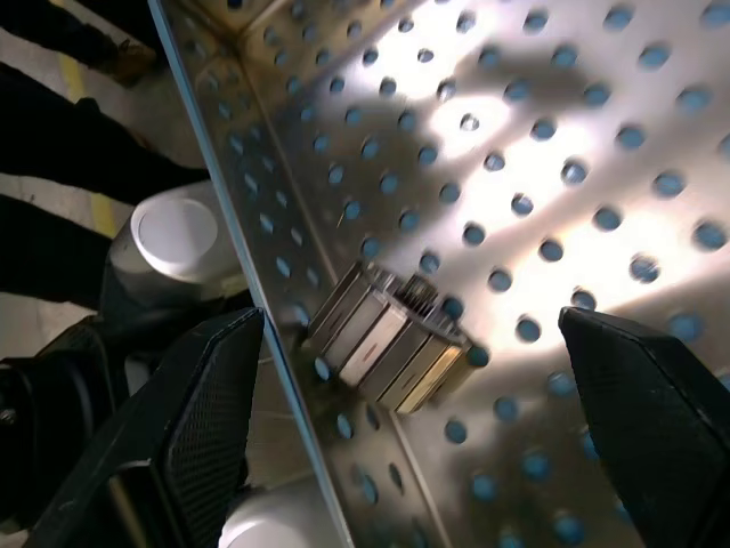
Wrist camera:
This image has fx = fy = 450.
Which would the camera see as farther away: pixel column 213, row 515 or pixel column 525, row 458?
pixel column 525, row 458
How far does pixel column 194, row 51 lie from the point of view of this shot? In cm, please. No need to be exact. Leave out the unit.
16
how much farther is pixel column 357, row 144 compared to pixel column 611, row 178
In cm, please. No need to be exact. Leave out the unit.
4
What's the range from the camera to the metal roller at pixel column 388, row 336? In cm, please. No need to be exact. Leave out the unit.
11
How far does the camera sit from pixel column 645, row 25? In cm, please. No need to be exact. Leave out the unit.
12
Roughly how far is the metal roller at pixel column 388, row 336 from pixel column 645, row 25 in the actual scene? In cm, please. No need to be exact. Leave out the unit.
11
